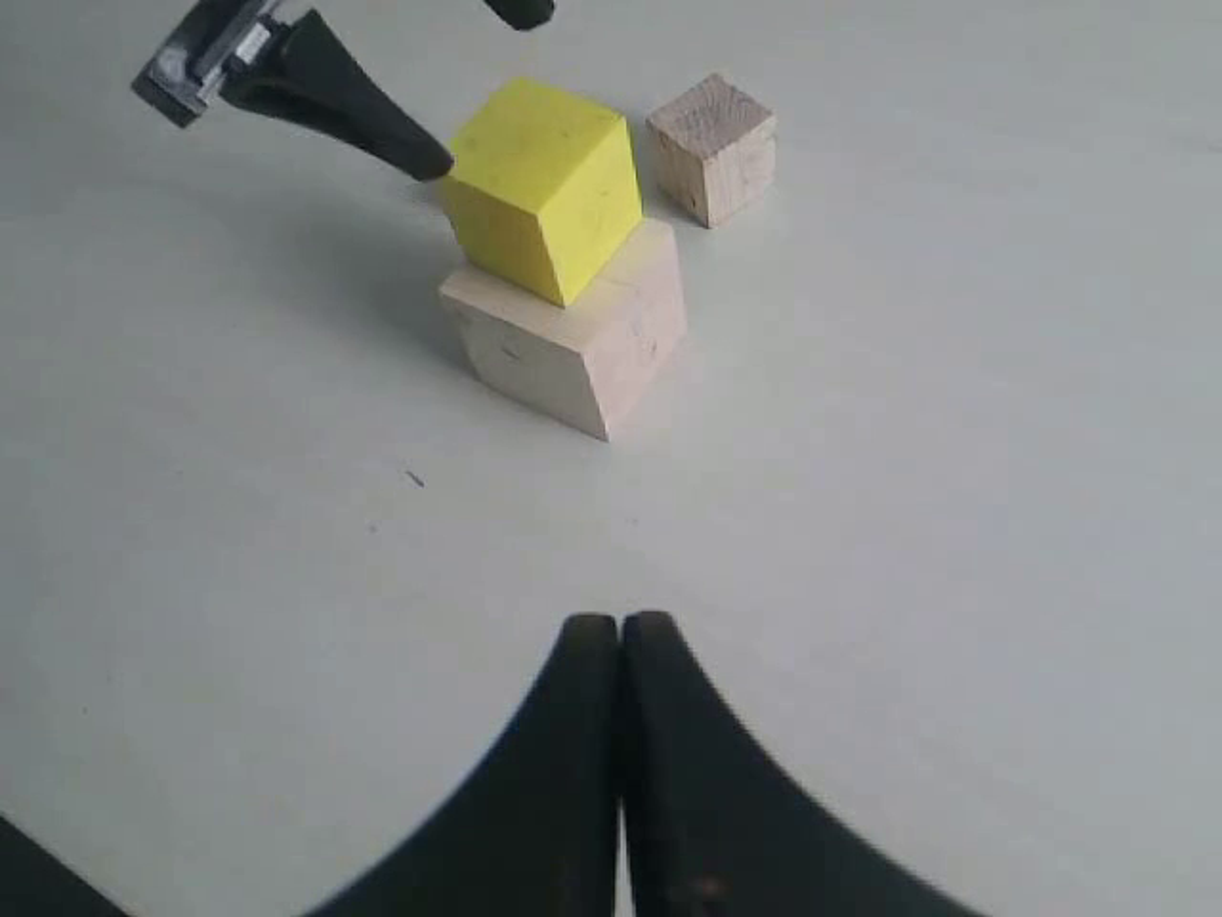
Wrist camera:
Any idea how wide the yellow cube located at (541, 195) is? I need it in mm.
87 millimeters

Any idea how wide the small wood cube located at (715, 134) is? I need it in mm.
68 millimeters

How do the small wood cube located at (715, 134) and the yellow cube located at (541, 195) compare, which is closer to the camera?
the yellow cube

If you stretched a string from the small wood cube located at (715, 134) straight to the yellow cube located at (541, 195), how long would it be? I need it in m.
0.161 meters

